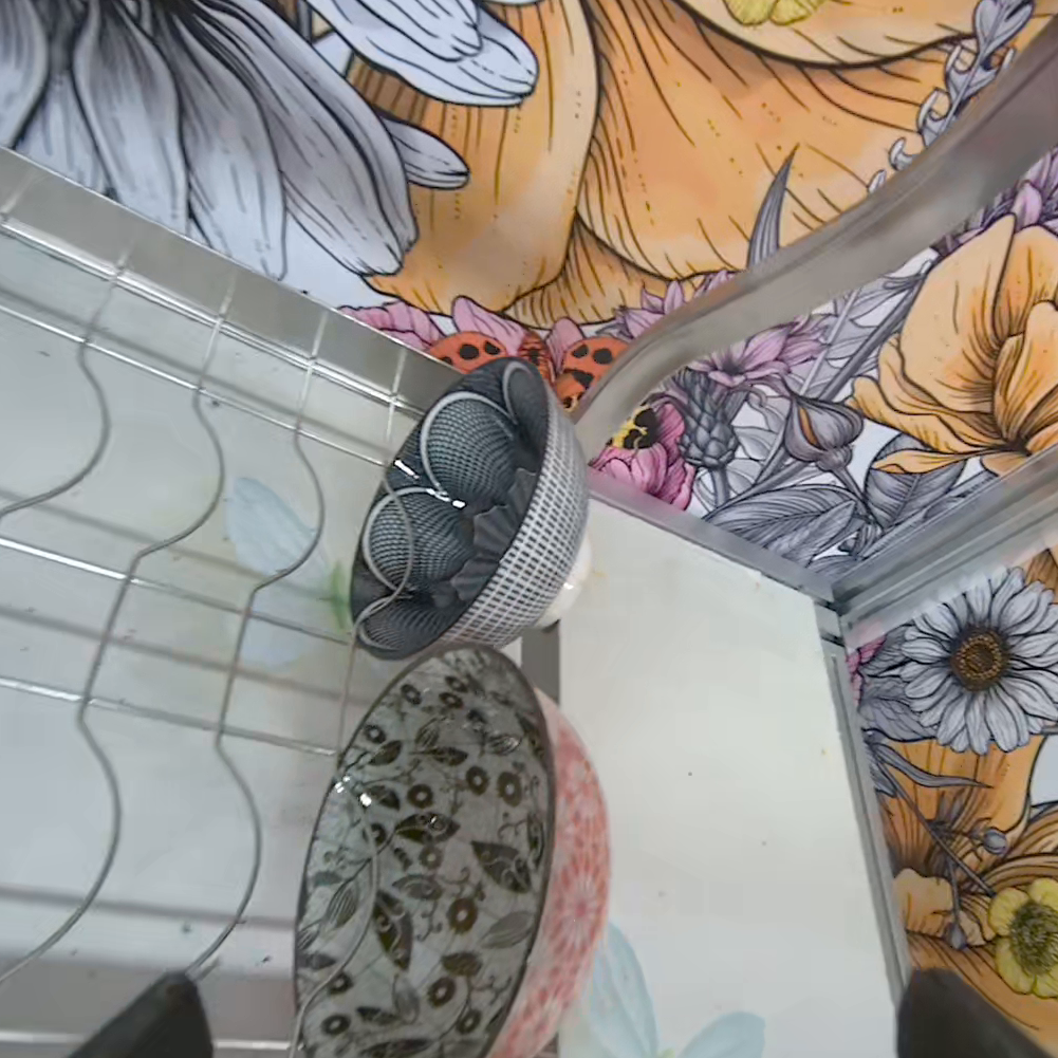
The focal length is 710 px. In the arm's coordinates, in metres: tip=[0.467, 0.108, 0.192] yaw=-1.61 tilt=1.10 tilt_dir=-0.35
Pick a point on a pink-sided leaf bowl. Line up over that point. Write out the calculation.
Pink-sided leaf bowl: at (440, 898)
Where the gripper would land: (289, 1044)
Error right in the picture ≈ 0.043 m
Error up in the picture ≈ 0.041 m
Picture right, in the arm's axes = (cos(yaw), sin(yaw)) = (cos(-1.61), sin(-1.61)) = (-0.039, -0.999)
Picture up, in the arm's axes = (-sin(yaw), cos(yaw)) = (0.999, -0.039)
Move = error right × picture right + error up × picture up = 0.043 × (-0.039, -0.999) + 0.041 × (0.999, -0.039) = (0.039, -0.045) m
Goal = tip + move = (0.467, 0.108) + (0.039, -0.045) = (0.506, 0.063) m
Distance to move = √(0.039² + (-0.045)²) = 0.060 m
Lined up to begin with (within 0.02 m)? 0.060 ≥ 0.02, so no
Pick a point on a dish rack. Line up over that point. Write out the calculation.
Dish rack: at (0, 552)
Where the gripper would land: (289, 1044)
Error right in the picture ≈ -0.107 m
Error up in the picture ≈ 0.121 m
Picture right, in the arm's axes = (cos(yaw), sin(yaw)) = (cos(-1.61), sin(-1.61)) = (-0.039, -0.999)
Picture up, in the arm's axes = (-sin(yaw), cos(yaw)) = (0.999, -0.039)
Move = error right × picture right + error up × picture up = -0.107 × (-0.039, -0.999) + 0.121 × (0.999, -0.039) = (0.125, 0.102) m
Goal = tip + move = (0.467, 0.108) + (0.125, 0.102) = (0.592, 0.210) m
Distance to move = √(0.125² + 0.102²) = 0.161 m
Lined up to begin with (within 0.02 m)? 0.161 ≥ 0.02, so no
